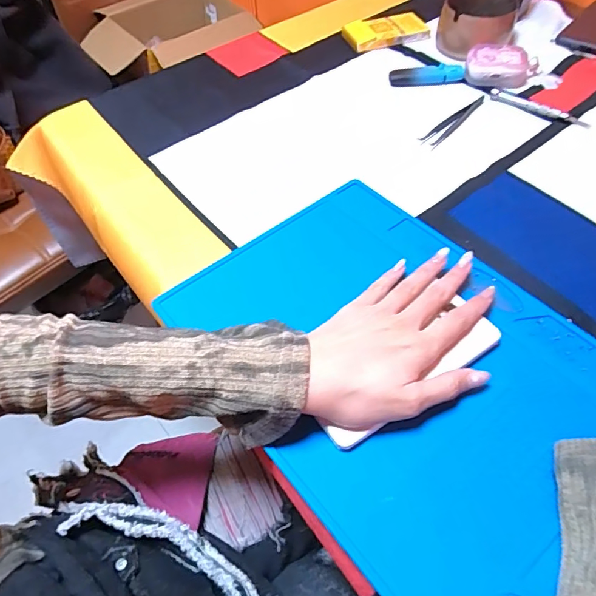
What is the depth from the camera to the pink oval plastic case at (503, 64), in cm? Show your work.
Edge pixels: (464, 67), (533, 67)
True size parallel to the image plane ≈ 7.9 cm
Size in pixels = 533 − 464 = 69 px
Focal length ≈ 460 px
Distance from the camera = focal length × true size ÷ size in pixels = 460 × 7.9 ÷ 69 = 52.7 cm
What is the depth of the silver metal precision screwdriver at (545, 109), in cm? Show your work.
Edge pixels: (490, 92), (589, 128)
True size parallel to the image plane ≈ 11.3 cm
Size in pixels = √((589 − 490)² + (128 − 92)²) = 105 px
Distance from the camera = focal length × true size ÷ size in pixels = 460 × 11.3 ÷ 105 = 49.5 cm
